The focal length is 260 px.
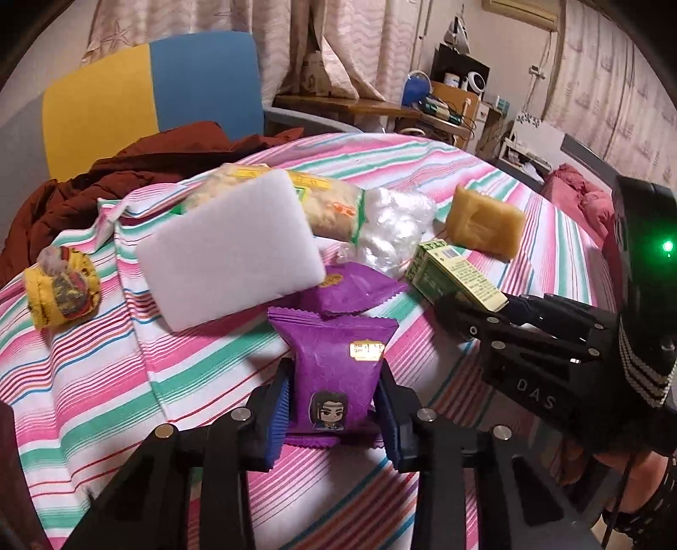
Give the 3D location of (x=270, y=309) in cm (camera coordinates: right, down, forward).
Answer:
(-2.7, 0.6, 11.2)

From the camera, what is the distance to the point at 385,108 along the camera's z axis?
0.822 metres

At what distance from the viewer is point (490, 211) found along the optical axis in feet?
0.685

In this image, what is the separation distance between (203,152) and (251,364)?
14.03 inches

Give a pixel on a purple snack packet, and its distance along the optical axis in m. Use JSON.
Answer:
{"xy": [338, 372], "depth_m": 0.097}

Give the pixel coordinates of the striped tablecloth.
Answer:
[105,380]

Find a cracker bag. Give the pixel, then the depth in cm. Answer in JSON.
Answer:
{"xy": [326, 203], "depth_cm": 13.1}

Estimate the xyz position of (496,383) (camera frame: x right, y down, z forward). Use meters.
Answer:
(0.070, 0.038, 0.091)

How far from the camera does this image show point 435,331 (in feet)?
0.523

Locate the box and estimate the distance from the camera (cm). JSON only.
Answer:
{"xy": [452, 275], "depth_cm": 15.5}

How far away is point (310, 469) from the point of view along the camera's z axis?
0.323 feet

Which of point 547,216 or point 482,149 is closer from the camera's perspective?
point 547,216

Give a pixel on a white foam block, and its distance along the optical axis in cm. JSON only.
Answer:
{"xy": [228, 250], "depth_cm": 10.9}

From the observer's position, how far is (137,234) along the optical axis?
193 mm

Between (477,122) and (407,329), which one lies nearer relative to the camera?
(407,329)

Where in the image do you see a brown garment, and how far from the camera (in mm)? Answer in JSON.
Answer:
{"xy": [126, 169], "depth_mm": 287}

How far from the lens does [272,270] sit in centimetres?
11.1

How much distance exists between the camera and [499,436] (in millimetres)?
61

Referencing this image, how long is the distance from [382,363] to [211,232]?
97 millimetres

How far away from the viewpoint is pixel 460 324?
14.2cm

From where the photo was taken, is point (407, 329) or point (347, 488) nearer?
point (347, 488)

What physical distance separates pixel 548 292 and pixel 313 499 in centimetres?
27.8

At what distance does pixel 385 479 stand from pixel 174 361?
0.126 m
